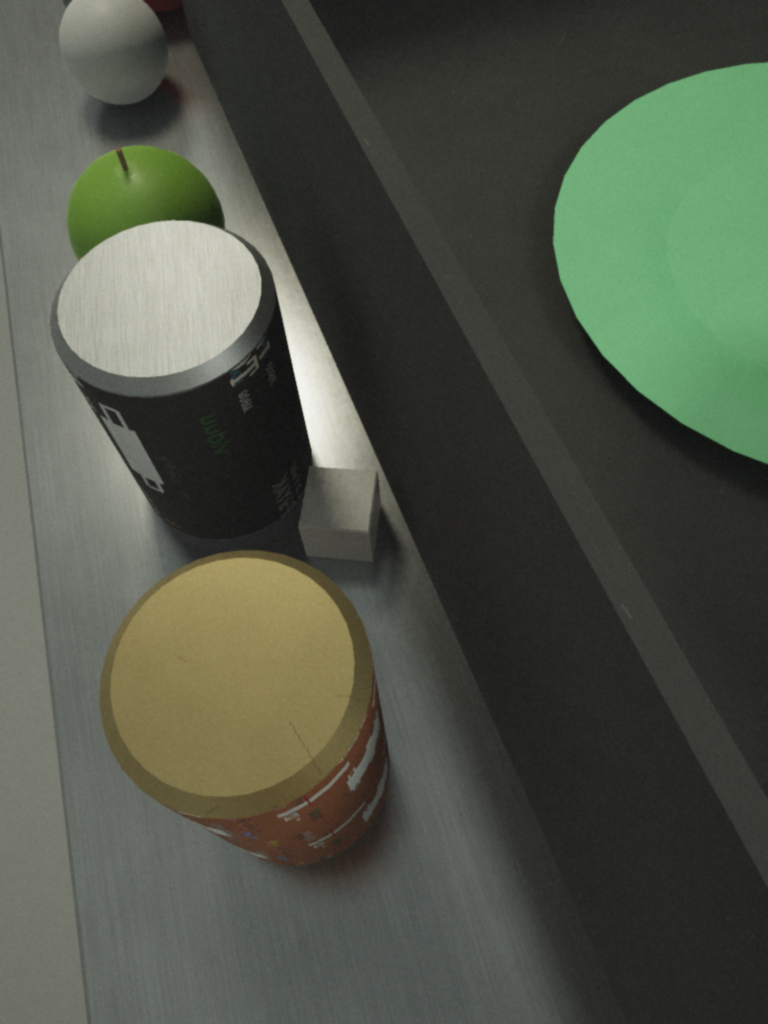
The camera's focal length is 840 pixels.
Input: what is distance of the bulb near x=114, y=48 to the camera
Use a full sentence.
Output: The estimated depth of the bulb near x=114, y=48 from the camera is 441mm.
Input: I want to know how far point x=338, y=506 is from the camera. Use a full sentence.
Output: From the look of it, point x=338, y=506 is 325mm from the camera.
Input: Could you tell me how far apart the bulb near x=114, y=48 and point x=338, y=506 really are? Use a full sentence.
Output: The distance separating the bulb near x=114, y=48 and point x=338, y=506 is roughly 296mm.
Input: Relative to point x=661, y=789, how far back does the can near x=189, y=374 sit? Use a full sentence.
Output: Behind point x=661, y=789, at a greater camera distance, sits the can near x=189, y=374, by 96mm.
Input: Measure the straight-line distance from the cube near x=340, y=513 to point x=661, y=789. Use a full sentence.
Output: The straight-line distance between the cube near x=340, y=513 and point x=661, y=789 is 186mm.
